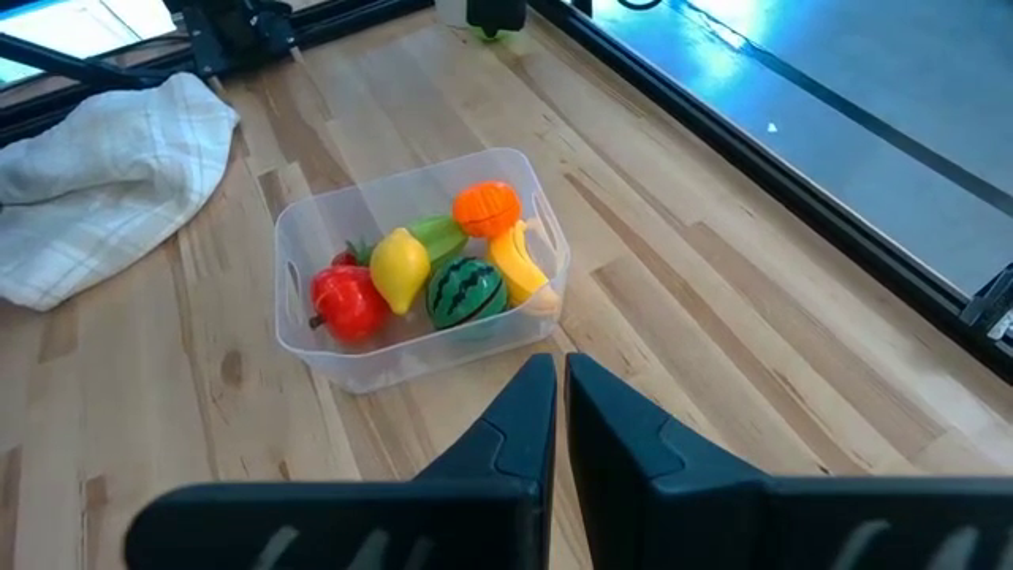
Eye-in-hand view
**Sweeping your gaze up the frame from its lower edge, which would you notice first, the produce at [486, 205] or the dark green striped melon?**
The dark green striped melon

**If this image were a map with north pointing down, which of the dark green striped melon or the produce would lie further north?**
The dark green striped melon

